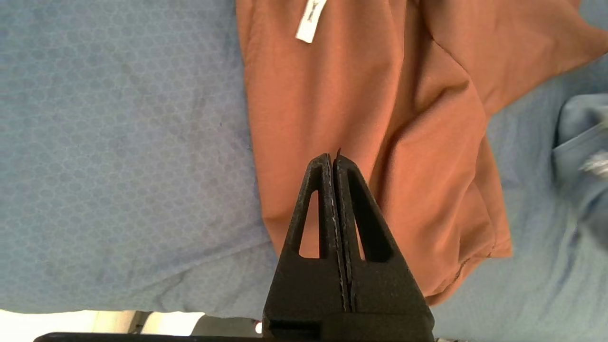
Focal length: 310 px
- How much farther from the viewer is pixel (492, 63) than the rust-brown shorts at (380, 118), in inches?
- 2.2 inches
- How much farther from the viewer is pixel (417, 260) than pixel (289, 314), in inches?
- 9.2 inches
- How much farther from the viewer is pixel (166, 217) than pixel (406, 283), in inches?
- 5.9 inches
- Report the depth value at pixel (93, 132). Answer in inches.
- 7.9 inches
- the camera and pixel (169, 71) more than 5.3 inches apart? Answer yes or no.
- yes
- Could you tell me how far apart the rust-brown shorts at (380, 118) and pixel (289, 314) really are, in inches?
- 7.7 inches
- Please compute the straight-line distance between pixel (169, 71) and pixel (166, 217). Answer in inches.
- 4.1 inches
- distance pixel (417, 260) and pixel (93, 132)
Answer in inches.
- 11.5 inches
